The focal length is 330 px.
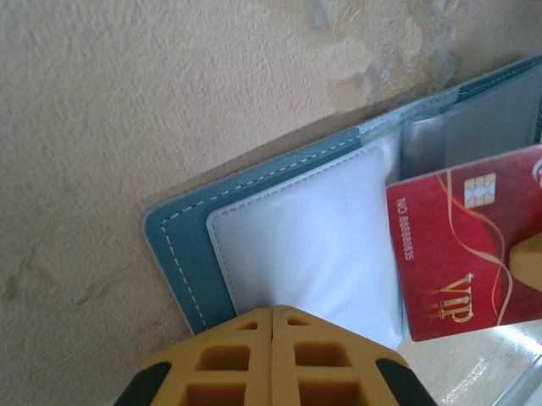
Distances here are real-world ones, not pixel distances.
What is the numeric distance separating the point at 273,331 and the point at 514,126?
12.5 cm

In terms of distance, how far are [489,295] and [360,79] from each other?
94mm

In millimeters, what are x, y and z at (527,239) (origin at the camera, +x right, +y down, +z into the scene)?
(85, 13, 107)

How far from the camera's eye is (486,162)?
0.306ft

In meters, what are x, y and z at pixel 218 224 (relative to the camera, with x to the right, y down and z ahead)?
(-0.012, 0.006, 0.077)

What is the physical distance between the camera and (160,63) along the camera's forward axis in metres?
0.062

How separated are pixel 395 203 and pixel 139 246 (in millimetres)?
74

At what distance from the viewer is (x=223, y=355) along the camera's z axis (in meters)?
0.073

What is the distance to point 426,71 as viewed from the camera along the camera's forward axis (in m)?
0.100

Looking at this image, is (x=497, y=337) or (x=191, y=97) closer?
(x=191, y=97)

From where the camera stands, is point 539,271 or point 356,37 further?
point 539,271

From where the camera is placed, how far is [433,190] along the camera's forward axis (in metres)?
0.098

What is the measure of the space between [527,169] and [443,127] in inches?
1.03

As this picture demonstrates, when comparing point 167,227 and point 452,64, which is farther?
point 452,64

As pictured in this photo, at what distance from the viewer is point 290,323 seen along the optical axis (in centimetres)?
8.2

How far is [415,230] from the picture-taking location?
0.345ft

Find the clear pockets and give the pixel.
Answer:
[474, 118]

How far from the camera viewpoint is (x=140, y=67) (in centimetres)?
6.0
